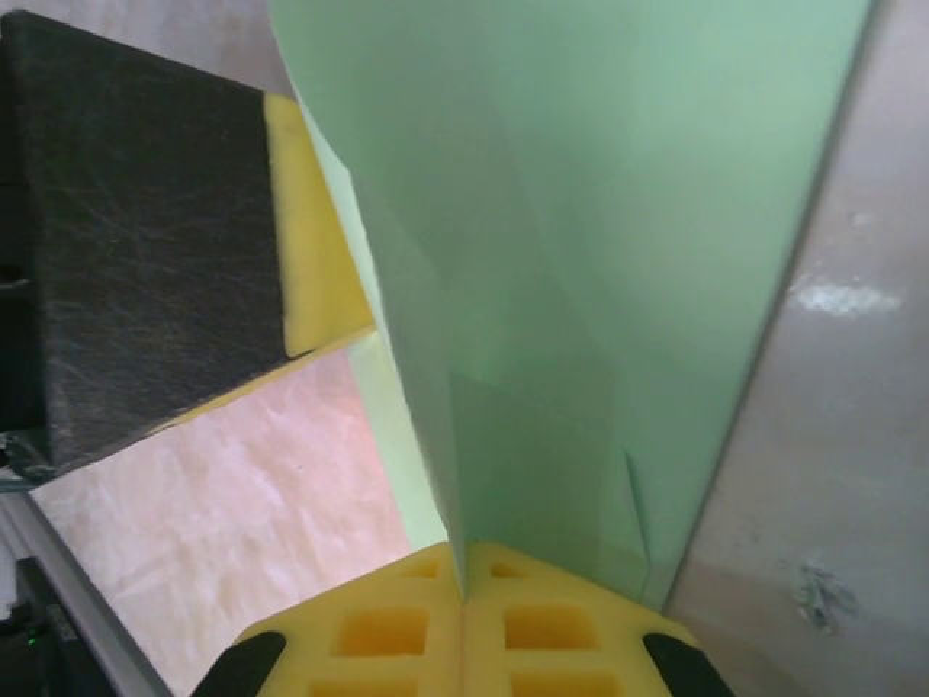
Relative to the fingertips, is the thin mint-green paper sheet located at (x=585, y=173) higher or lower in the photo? higher
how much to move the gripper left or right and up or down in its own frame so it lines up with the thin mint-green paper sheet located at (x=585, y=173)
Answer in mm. right 18 millimeters; up 60 millimeters
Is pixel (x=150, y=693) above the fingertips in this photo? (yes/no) no
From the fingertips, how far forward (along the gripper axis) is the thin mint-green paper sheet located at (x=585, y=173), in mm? 20 millimeters
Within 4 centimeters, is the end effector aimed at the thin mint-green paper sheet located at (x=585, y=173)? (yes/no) no
